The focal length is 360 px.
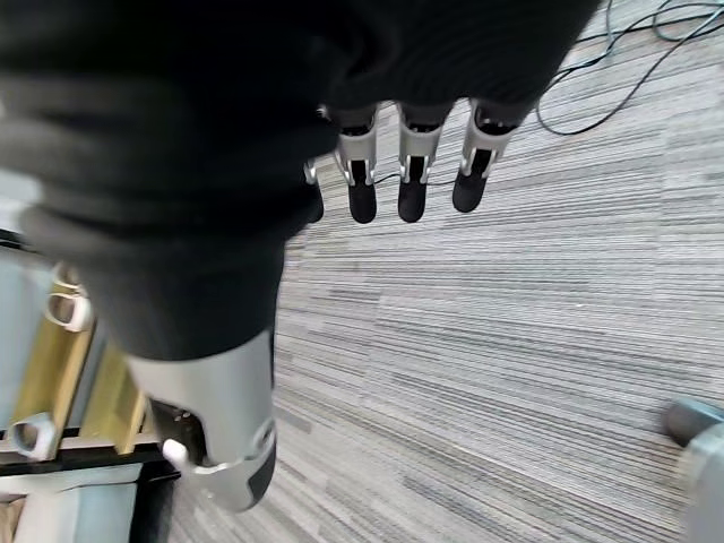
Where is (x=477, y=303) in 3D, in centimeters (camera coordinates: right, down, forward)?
(26.1, 2.8, 71.4)

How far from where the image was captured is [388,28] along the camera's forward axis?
5.3 centimetres

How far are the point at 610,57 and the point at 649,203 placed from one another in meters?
0.302

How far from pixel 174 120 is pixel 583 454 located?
26.81 inches

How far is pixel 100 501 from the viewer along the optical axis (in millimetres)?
1142

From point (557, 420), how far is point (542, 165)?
467 millimetres

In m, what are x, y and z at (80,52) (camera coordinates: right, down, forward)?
(-0.028, -0.025, 0.037)

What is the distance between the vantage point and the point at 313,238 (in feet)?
3.683

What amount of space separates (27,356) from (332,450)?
93.2 centimetres

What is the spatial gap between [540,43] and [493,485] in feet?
2.304

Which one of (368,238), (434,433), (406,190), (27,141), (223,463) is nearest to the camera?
(27,141)

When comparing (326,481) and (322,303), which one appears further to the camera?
(322,303)

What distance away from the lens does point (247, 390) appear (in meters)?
0.063

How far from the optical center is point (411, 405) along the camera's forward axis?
0.759 meters

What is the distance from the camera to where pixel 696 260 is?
1.676 feet

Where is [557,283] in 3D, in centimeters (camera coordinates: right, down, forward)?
(36.6, -1.2, 62.7)

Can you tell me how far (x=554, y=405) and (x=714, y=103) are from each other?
525 mm

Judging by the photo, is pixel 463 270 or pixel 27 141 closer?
pixel 27 141

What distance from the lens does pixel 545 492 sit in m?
0.560

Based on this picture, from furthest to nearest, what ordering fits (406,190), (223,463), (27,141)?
1. (406,190)
2. (223,463)
3. (27,141)

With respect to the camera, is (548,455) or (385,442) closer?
(548,455)

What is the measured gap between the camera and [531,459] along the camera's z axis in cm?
58.6

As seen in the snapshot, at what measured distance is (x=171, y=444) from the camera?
6.4cm
